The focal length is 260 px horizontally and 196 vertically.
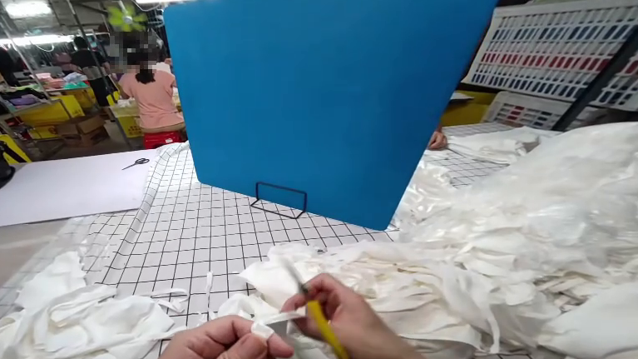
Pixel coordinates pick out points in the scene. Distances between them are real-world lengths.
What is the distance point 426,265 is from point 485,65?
5.405 feet

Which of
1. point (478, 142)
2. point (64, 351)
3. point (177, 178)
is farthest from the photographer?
point (478, 142)

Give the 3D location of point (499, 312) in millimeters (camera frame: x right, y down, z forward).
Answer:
(243, 251, 445)

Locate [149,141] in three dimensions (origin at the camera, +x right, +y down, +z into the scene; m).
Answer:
(-1.445, -0.465, 1.999)

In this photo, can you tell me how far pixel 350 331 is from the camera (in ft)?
0.827

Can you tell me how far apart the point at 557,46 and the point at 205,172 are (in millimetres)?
1535

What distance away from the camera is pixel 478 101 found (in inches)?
74.83

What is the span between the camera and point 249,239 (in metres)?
0.603

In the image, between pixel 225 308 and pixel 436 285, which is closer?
pixel 225 308

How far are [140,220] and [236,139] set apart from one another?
1.308 ft

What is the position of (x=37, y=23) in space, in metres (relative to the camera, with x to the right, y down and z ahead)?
(-5.503, -4.223, 4.108)

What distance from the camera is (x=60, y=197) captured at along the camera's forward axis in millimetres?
668

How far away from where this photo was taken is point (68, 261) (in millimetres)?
449

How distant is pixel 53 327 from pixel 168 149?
0.915m

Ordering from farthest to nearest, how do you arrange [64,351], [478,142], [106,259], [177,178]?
[478,142] → [177,178] → [106,259] → [64,351]

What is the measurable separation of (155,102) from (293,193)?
1.842m

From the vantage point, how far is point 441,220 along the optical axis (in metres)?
0.651

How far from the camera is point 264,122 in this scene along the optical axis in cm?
61.2

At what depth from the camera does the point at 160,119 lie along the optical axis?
189.6cm

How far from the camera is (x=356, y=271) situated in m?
0.474

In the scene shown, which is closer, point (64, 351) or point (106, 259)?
point (64, 351)

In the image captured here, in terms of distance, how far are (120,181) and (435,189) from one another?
3.248ft
